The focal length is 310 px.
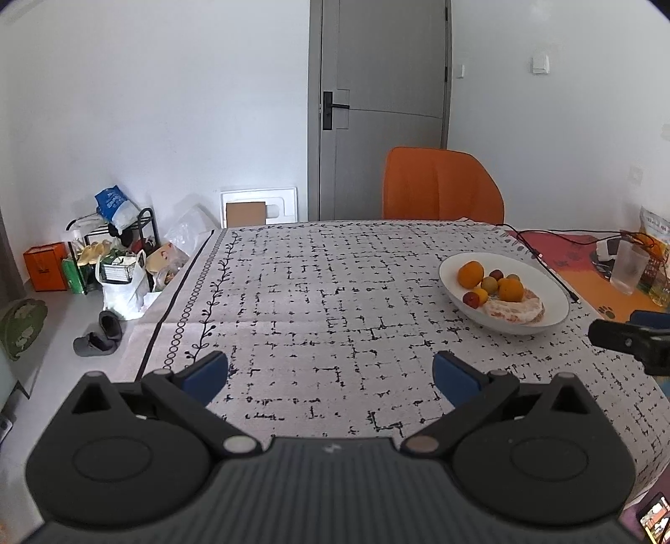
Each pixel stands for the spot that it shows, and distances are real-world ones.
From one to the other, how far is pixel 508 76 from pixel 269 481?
65.21 inches

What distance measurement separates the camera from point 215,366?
0.118m

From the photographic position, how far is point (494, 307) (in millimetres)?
370

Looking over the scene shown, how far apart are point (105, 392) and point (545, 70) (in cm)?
147.5

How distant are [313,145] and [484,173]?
3.496 feet

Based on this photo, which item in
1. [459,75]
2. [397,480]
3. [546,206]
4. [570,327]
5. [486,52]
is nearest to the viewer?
[397,480]

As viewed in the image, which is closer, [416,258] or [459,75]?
[416,258]

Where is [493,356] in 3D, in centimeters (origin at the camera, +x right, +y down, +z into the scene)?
(18.7, 9.0, 32.0)

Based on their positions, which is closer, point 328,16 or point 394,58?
point 328,16

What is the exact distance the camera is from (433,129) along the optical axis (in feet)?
5.687

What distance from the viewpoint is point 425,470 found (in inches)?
1.98

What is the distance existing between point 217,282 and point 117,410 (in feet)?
1.349

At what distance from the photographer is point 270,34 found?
1.334m

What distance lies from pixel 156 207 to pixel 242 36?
3.880 ft

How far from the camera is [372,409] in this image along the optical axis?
10.44 inches

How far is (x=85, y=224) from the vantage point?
4.902ft

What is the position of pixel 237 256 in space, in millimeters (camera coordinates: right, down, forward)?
(-167, -40, 531)

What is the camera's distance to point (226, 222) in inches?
70.59

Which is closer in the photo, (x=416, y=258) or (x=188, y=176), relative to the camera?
(x=416, y=258)

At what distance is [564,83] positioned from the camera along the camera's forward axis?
75.4cm

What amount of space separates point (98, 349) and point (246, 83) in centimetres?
164.3

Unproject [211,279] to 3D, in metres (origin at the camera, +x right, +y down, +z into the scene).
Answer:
(-0.187, 0.000, 0.459)

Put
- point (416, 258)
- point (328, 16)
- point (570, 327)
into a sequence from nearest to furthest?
1. point (570, 327)
2. point (416, 258)
3. point (328, 16)
